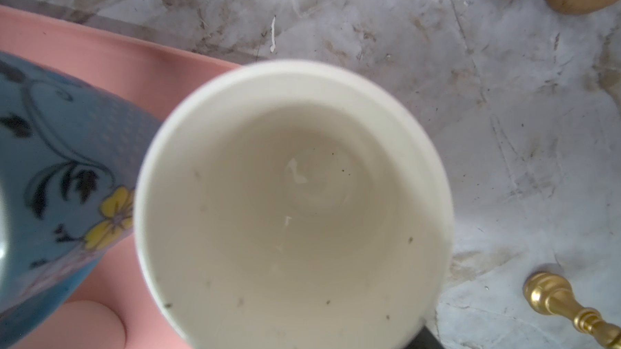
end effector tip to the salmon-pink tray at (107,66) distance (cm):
19.2
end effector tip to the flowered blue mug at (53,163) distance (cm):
9.9
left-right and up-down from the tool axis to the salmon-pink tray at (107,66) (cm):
left 13.6, then up 8.6
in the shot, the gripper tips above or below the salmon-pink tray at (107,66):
below
